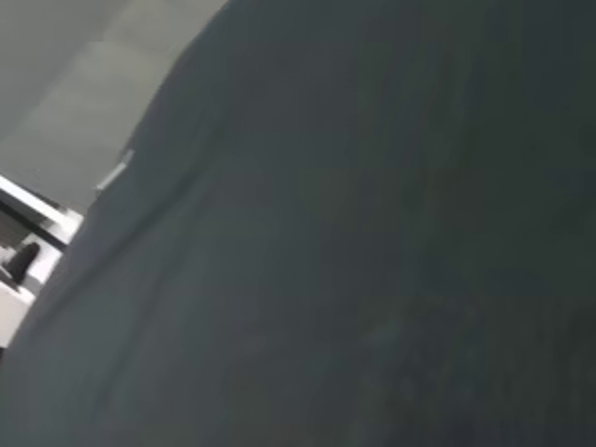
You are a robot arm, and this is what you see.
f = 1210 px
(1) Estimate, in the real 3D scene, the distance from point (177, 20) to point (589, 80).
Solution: Around 199.8 cm
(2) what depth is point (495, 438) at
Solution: Around 25.3 cm
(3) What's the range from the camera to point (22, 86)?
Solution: Around 245.0 cm
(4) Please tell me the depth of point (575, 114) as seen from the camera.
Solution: Around 31.5 cm
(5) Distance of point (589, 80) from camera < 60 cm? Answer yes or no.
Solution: Yes
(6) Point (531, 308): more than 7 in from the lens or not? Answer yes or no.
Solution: Yes
